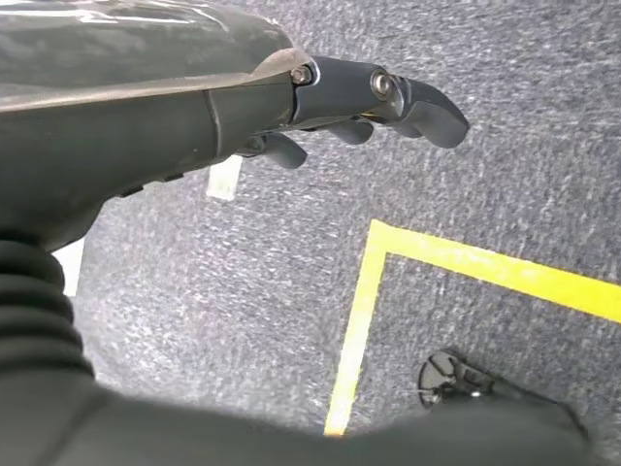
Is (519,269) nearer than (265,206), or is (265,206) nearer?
(519,269)

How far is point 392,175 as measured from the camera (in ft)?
2.394

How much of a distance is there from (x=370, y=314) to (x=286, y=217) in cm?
28.4

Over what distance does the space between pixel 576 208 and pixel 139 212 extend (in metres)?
1.172

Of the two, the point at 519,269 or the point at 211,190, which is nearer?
the point at 519,269

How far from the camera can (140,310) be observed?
1260mm

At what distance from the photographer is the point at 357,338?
74.8cm

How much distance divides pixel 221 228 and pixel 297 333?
34.0 cm

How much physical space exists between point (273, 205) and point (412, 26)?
1.471ft

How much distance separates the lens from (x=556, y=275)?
0.536 m

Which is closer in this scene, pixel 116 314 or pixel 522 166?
pixel 522 166

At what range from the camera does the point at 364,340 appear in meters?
0.738

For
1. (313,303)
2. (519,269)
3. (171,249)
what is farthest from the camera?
(171,249)

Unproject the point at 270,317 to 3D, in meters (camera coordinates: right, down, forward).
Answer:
(-0.084, 0.181, 0.902)

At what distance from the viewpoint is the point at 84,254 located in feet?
5.069

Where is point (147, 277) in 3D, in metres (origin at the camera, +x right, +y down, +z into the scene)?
(-0.463, 0.127, 1.244)

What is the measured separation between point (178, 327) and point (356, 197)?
634mm

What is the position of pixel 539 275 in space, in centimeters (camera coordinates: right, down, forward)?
(31.7, 5.9, 55.1)

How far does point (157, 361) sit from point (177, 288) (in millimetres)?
213

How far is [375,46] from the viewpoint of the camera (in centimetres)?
77.7

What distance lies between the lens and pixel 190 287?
1104mm

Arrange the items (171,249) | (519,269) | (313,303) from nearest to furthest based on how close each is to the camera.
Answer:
1. (519,269)
2. (313,303)
3. (171,249)

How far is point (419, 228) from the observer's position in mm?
685
